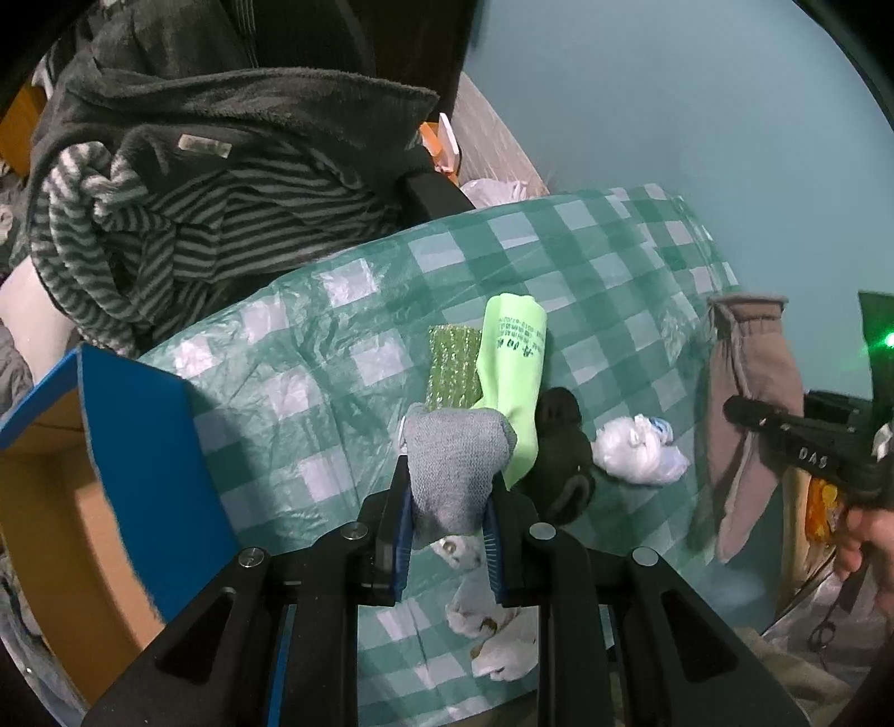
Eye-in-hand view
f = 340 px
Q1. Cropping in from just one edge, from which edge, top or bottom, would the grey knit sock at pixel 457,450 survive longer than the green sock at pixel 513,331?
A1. top

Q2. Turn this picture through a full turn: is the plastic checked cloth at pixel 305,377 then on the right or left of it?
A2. left

